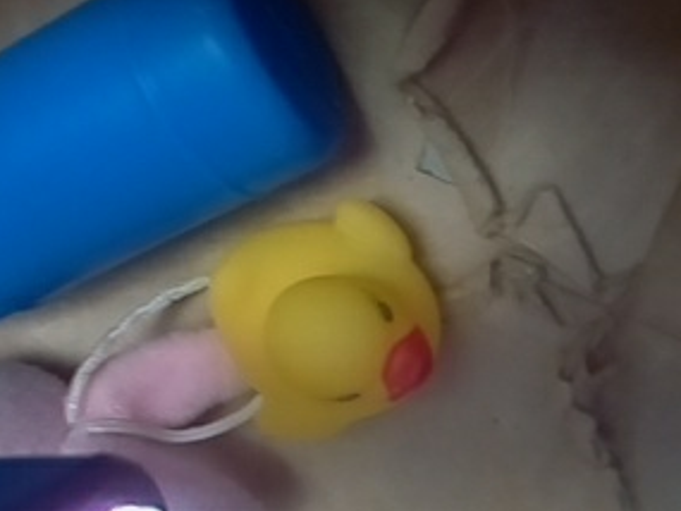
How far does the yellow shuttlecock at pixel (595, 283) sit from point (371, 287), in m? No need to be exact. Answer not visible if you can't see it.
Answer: not visible
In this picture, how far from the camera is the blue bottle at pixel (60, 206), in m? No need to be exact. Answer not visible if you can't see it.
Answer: 0.11 metres
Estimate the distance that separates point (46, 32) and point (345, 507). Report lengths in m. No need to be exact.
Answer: 0.09 metres
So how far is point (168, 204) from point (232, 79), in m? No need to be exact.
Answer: 0.02 metres
